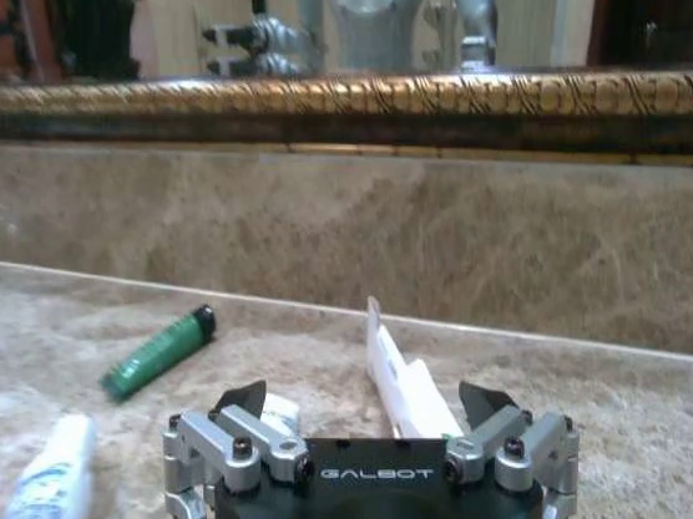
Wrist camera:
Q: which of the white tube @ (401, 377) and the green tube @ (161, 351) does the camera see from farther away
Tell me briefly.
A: Looks like the green tube.
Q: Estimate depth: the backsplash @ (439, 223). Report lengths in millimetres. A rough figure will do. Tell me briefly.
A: 375 millimetres.
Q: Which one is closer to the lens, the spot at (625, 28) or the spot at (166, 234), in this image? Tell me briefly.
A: the spot at (166, 234)
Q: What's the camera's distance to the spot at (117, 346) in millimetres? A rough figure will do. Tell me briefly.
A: Looks like 392 millimetres.
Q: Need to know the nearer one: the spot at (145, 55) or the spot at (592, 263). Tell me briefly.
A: the spot at (592, 263)
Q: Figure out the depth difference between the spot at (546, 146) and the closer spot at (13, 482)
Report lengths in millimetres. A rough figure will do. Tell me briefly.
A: 69 millimetres.
